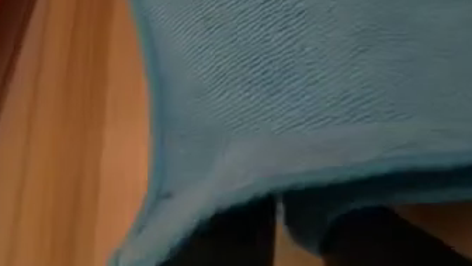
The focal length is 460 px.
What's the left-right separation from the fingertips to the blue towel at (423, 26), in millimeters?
right: 30 mm
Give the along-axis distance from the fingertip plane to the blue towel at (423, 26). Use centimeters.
2.0 cm
